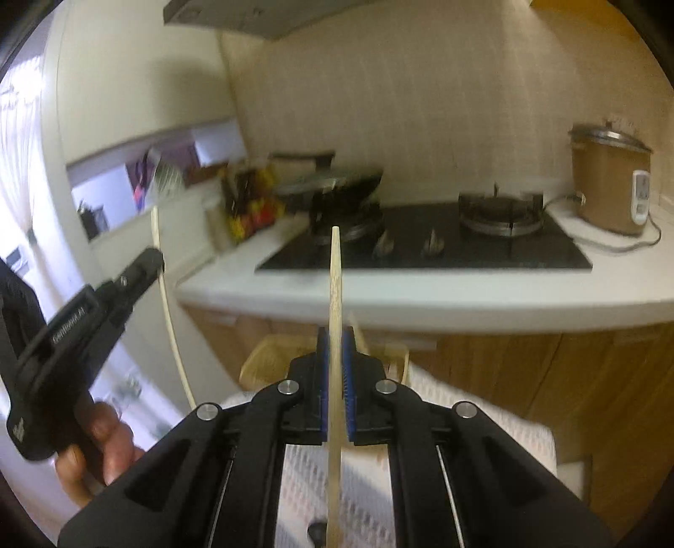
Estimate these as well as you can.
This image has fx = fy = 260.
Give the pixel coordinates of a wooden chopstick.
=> (335, 270)
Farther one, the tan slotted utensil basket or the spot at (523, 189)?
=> the spot at (523, 189)
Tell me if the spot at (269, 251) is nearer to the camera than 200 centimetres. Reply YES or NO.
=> YES
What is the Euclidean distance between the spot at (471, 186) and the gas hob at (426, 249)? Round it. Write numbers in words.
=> forty-seven centimetres
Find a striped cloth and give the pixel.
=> (521, 433)
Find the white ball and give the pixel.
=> white ball not found
